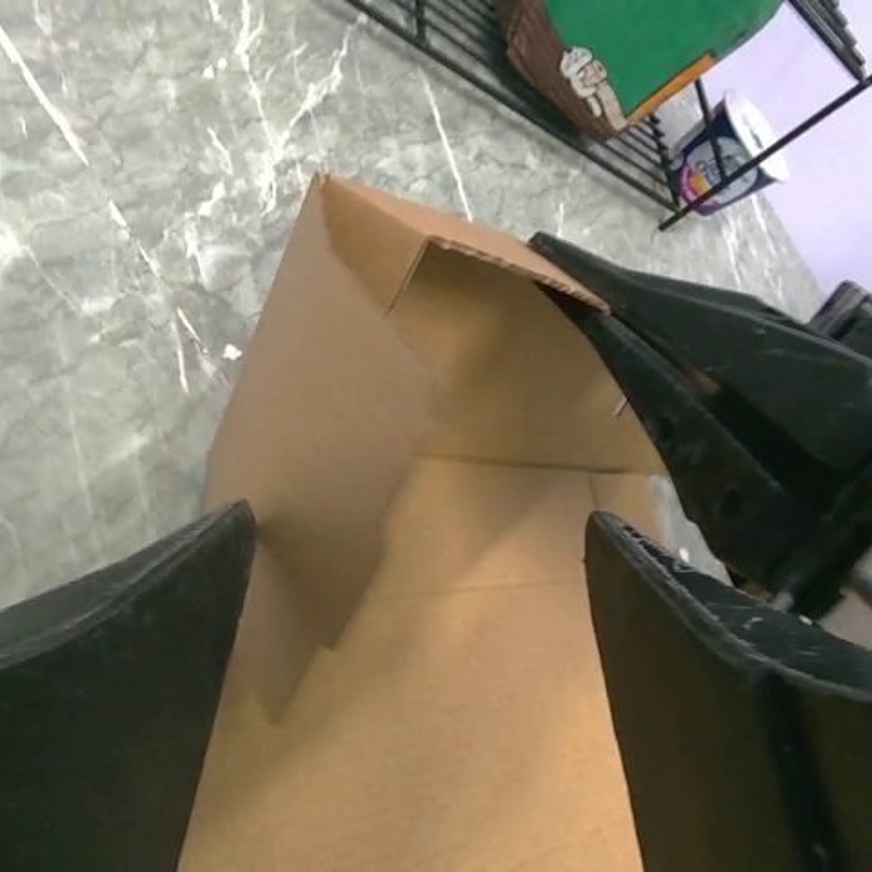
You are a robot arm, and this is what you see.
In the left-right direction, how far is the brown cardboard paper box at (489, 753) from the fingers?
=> 2.1 cm right.
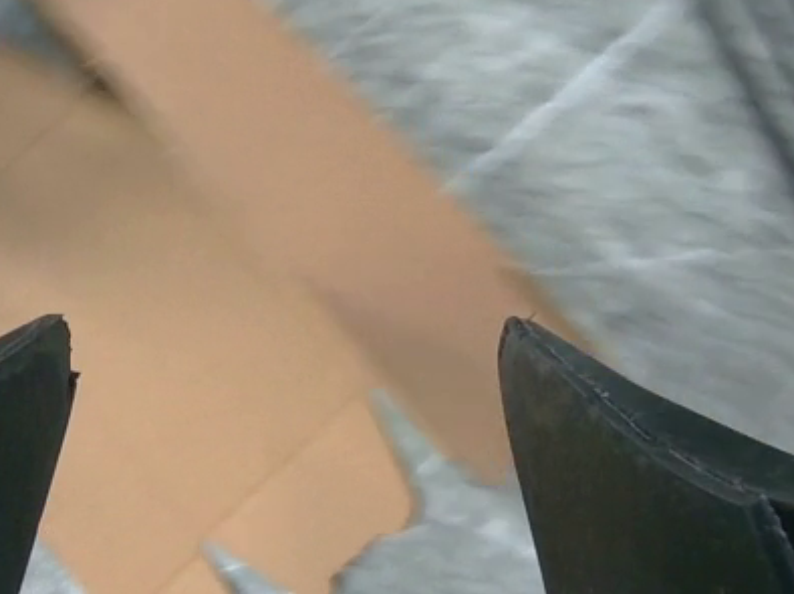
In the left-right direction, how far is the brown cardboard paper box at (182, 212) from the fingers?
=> 4.9 cm left.
